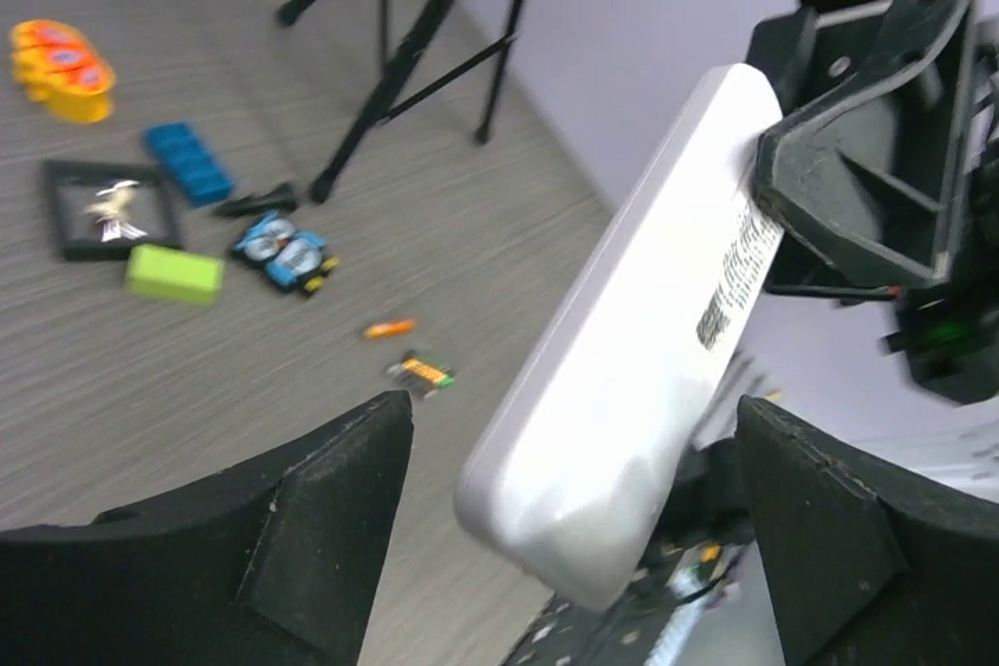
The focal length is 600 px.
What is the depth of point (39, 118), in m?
0.422
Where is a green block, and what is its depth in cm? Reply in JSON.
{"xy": [168, 274], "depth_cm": 40.8}
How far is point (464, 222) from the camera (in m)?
0.634
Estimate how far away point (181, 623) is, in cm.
6.5
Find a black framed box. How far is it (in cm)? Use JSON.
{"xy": [74, 179], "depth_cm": 40.9}
